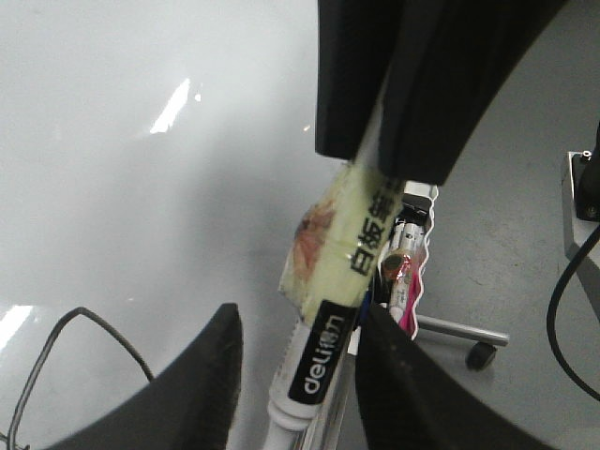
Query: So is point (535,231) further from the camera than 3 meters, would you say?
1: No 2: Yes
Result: 1
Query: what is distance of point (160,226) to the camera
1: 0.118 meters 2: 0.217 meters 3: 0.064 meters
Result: 2
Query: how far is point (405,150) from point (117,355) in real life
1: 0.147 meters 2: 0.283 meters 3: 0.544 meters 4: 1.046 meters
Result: 1
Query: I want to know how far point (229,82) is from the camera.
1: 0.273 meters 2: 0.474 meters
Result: 1
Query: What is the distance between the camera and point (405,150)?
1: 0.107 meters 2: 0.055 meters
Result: 1
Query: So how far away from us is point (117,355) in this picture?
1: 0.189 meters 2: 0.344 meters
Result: 1
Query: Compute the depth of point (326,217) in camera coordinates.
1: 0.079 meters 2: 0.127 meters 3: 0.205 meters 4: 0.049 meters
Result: 2
